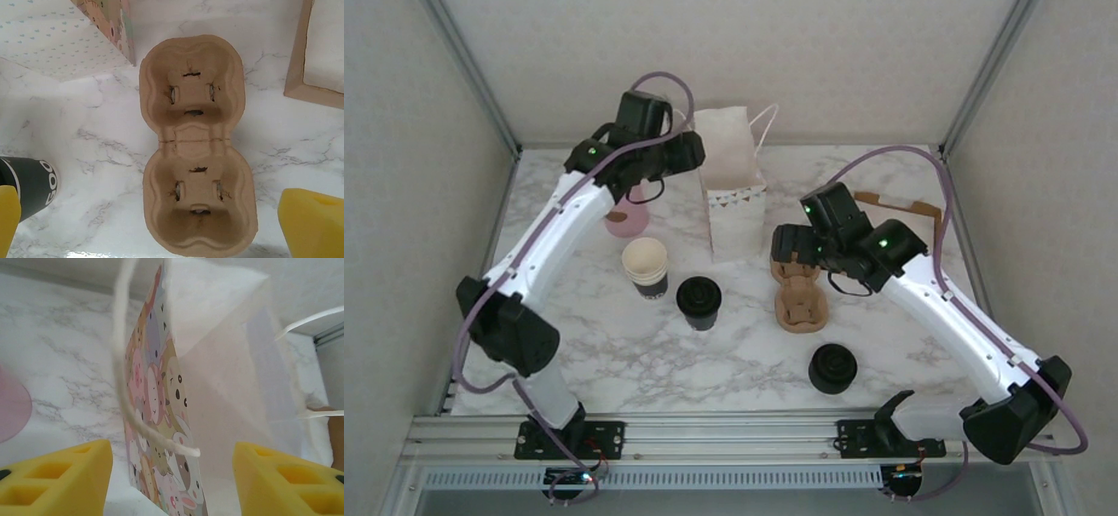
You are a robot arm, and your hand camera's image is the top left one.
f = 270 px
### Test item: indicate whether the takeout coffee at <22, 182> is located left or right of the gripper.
left

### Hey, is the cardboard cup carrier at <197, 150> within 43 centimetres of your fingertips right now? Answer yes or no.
Yes.

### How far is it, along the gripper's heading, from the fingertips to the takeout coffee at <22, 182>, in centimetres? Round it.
13

